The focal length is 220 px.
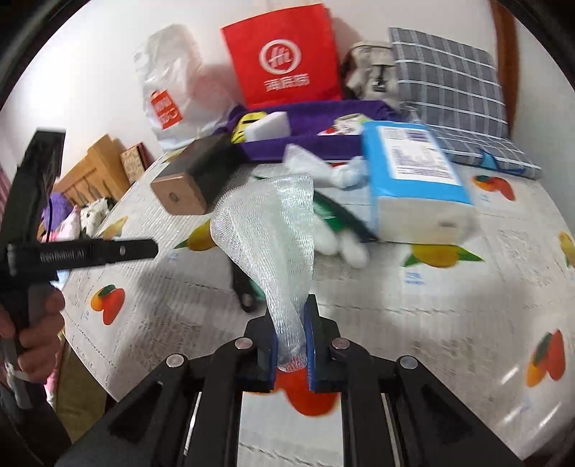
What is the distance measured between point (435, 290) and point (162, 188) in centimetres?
32.8

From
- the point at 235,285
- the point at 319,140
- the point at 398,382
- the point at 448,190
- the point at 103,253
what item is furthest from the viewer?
the point at 319,140

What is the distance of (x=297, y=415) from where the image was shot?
0.115 metres

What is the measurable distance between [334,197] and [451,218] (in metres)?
0.133

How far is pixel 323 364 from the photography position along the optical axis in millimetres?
67

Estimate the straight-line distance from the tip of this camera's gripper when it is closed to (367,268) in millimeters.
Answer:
81

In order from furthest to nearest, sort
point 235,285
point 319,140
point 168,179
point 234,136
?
point 234,136
point 319,140
point 168,179
point 235,285

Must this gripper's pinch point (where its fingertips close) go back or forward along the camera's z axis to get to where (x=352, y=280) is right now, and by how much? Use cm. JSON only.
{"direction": "forward", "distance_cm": 4.5}

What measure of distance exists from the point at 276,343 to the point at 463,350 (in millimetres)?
142

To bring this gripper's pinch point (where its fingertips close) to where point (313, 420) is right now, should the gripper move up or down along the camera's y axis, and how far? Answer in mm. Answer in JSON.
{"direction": "down", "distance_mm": 79}

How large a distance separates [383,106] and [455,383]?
1.429 feet

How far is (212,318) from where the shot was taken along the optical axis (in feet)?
0.576

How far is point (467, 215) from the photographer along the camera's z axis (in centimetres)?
14.0

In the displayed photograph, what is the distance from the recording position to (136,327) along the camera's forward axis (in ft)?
0.589

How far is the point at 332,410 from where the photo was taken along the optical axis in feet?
0.373

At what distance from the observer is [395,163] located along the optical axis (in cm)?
17.2

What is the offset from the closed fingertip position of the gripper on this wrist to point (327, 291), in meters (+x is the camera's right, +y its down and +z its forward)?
(0.027, 0.001, 0.043)

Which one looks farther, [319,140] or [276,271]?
[319,140]

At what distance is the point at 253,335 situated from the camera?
0.270 feet

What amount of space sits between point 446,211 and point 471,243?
0.065 meters

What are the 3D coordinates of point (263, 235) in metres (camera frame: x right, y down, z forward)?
(-0.014, -0.004, 0.111)

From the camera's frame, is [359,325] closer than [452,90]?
Yes

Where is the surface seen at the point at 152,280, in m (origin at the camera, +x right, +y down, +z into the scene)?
(-0.162, 0.042, 0.217)

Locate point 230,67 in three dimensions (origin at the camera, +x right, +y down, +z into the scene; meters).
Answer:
(-0.171, -0.496, 0.455)

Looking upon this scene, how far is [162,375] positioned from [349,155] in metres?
0.311

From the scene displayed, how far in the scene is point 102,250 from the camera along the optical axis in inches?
4.06

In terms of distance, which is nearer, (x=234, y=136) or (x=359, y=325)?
(x=359, y=325)
